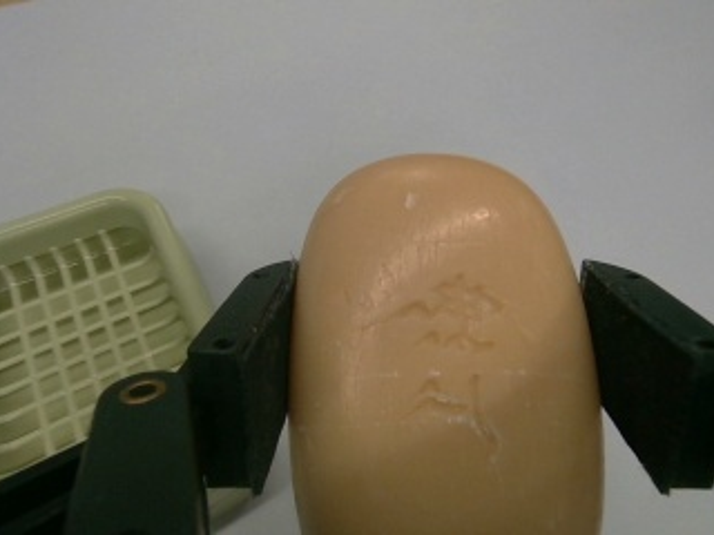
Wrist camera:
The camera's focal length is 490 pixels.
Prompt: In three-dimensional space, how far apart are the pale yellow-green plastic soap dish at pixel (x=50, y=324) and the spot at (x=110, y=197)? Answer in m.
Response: 0.052

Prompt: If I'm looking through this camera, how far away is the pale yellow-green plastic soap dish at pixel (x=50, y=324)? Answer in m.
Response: 0.184

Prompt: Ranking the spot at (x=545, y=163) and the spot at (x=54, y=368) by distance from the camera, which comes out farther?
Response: spot at (x=545, y=163)

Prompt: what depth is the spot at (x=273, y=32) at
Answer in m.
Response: 0.303

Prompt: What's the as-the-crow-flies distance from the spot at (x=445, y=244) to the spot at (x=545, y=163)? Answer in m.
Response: 0.195

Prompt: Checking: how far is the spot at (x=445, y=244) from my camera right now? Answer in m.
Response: 0.082

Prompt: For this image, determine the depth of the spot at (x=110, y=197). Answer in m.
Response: 0.193

